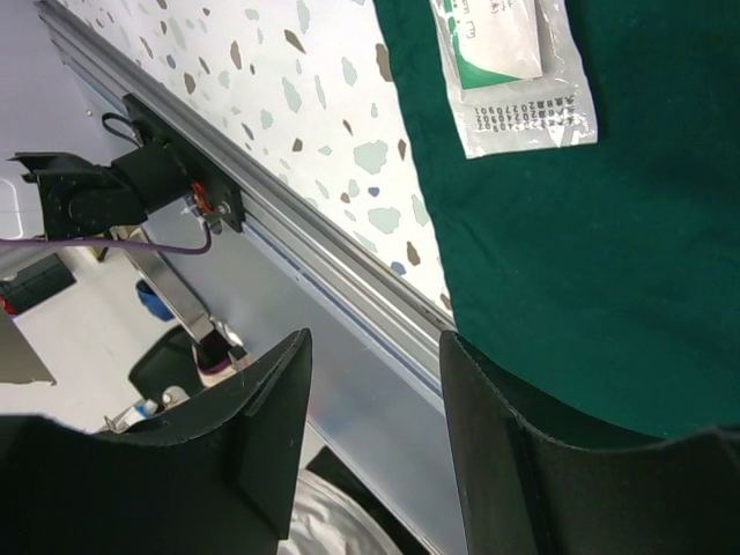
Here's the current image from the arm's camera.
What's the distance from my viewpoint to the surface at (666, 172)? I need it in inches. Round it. 6 in
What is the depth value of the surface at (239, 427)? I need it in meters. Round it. 0.07 m
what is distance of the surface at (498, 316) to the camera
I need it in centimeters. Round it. 26 cm
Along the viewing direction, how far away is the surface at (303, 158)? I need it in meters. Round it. 0.33 m
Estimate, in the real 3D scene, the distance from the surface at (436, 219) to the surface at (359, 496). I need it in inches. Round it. 39 in
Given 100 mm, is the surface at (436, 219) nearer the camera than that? no
